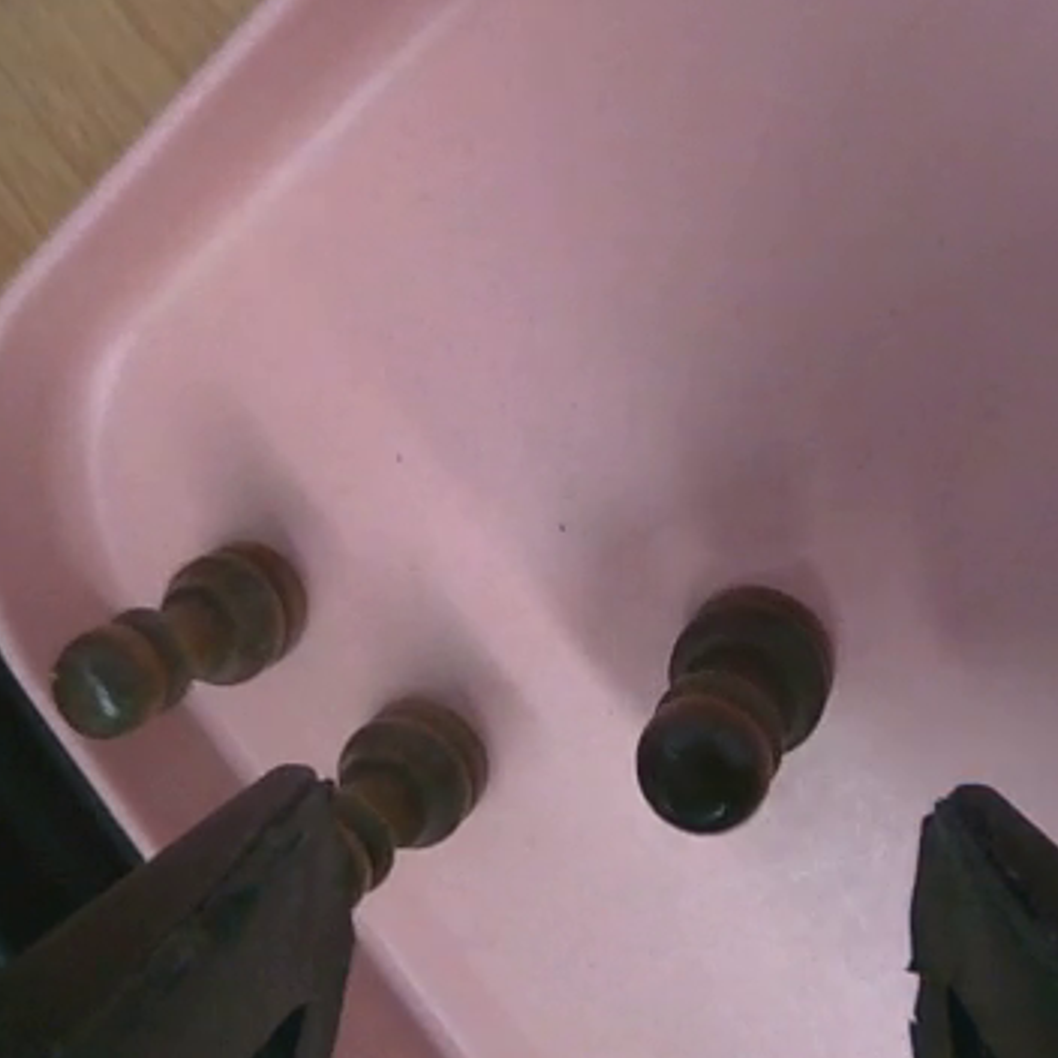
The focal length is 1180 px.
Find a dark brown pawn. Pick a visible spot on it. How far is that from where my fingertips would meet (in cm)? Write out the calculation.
Where the fingertips would meet: pixel (639, 842), depth ≈ 9.5 cm
Dark brown pawn: pixel (226, 620), depth ≈ 12.5 cm
Forward = object depth − fingertip depth = 12.5 − 9.5 = 3.0 cm
Right of the fingertips ≈ -4.3 cm
Down from the fingertips ≈ -1.3 cm
Total distance = √(forward² + right² + down²) = √(3.0² + (-4.3)² + (-1.3)²) = 5.4 cm
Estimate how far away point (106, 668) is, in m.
0.112
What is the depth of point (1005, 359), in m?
0.106
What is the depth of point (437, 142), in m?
0.119
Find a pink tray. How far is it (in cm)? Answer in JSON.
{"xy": [1023, 238], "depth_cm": 10.4}
